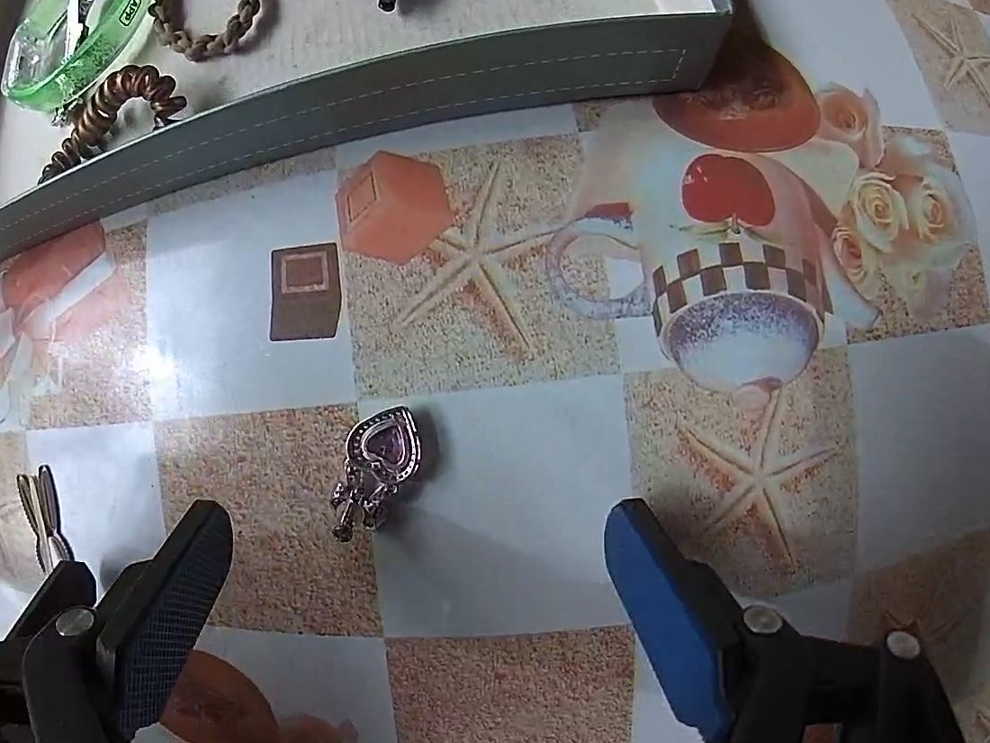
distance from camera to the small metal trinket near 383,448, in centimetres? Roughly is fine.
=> Depth: 13 centimetres.
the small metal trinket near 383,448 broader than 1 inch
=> nope
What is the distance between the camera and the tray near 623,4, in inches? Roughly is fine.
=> Its depth is about 5 inches.
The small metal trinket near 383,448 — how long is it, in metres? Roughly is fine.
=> That's around 0.03 metres.
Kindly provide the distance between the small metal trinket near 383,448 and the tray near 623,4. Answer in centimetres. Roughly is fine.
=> Best guess: 14 centimetres.
